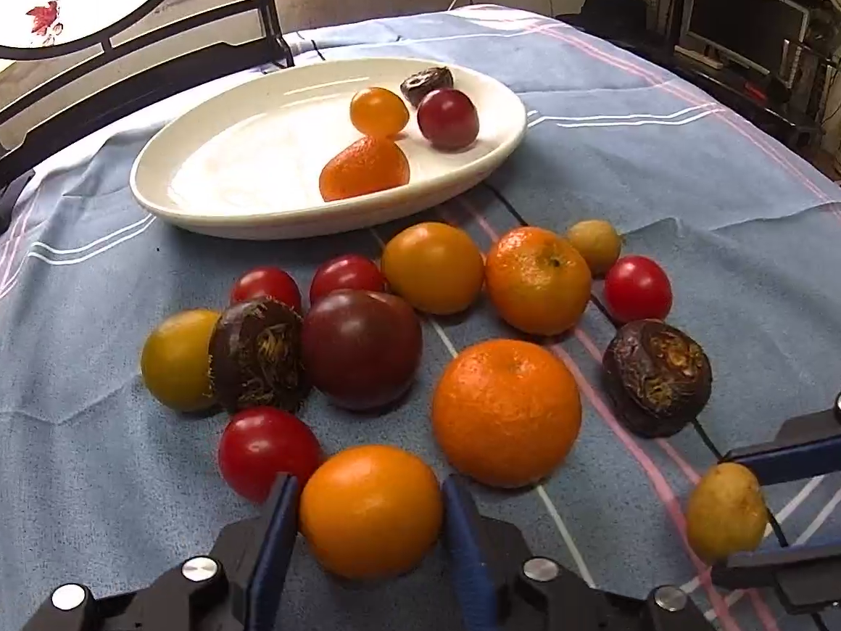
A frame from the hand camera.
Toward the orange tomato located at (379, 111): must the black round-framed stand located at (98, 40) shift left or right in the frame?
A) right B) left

A

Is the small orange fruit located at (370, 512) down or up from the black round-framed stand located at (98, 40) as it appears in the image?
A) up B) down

B

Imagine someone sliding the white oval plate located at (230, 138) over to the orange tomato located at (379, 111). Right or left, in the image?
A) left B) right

B

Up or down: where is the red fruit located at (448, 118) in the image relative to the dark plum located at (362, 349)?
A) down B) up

B

